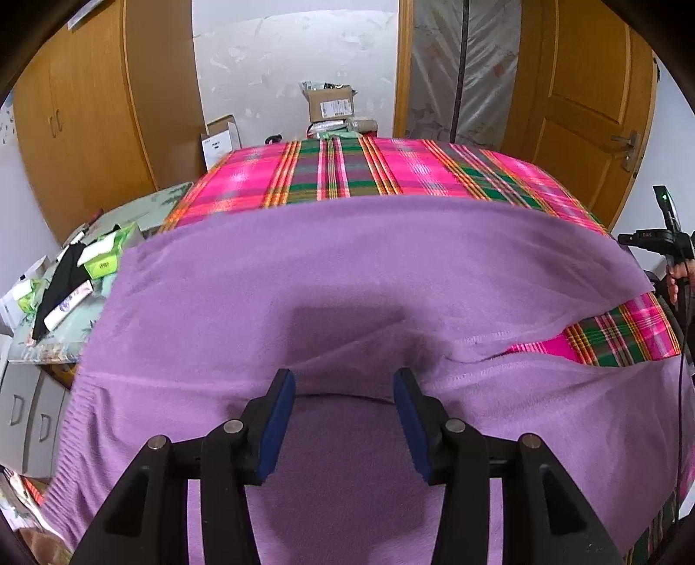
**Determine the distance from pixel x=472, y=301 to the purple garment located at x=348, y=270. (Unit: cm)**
10.0

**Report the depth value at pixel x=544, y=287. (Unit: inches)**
7.9

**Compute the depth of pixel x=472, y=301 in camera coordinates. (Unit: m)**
0.188

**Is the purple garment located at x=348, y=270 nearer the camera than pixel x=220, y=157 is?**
Yes

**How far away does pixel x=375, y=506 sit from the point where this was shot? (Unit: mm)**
105

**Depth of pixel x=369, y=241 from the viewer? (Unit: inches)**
9.1

